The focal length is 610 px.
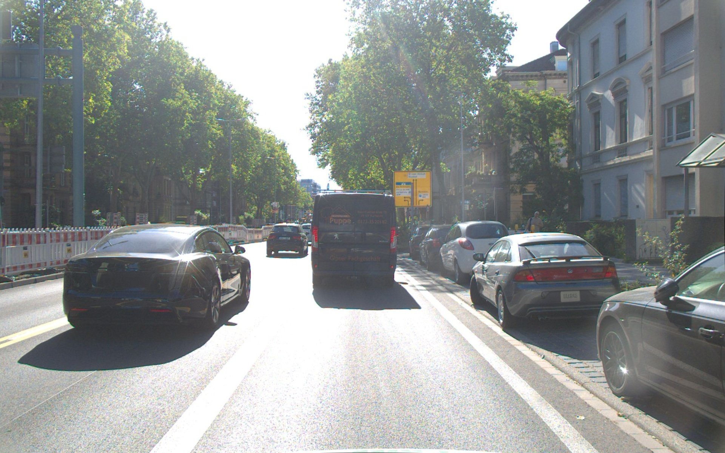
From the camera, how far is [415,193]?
54364 millimetres

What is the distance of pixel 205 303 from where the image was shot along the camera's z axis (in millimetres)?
8030

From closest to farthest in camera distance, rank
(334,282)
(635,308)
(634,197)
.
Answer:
(635,308)
(334,282)
(634,197)

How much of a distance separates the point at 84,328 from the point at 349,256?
721 centimetres

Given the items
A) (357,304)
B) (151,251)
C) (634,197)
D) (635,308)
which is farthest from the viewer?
(634,197)

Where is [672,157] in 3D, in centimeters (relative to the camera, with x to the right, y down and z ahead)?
(1213, -248, 2431)

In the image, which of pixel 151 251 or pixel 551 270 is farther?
pixel 551 270

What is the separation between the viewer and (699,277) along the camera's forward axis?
451 cm

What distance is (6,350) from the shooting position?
23.3 feet

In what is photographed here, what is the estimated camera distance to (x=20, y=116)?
3326cm

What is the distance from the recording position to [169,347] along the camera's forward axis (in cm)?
748

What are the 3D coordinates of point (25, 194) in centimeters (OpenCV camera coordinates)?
(-3094, -246, 5501)

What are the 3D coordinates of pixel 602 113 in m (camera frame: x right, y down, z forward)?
(12.58, -5.60, 32.71)

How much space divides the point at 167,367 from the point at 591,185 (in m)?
31.9

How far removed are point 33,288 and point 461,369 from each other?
10844mm

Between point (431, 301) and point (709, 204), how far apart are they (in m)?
15.1

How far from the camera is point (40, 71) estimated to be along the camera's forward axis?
64.9 ft

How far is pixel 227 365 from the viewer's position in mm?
6781

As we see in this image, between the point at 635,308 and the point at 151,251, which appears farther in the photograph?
the point at 151,251

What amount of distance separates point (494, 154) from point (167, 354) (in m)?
52.5

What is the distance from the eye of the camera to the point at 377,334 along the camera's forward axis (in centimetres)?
851

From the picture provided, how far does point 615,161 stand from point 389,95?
12636 mm

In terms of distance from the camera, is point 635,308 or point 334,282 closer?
point 635,308
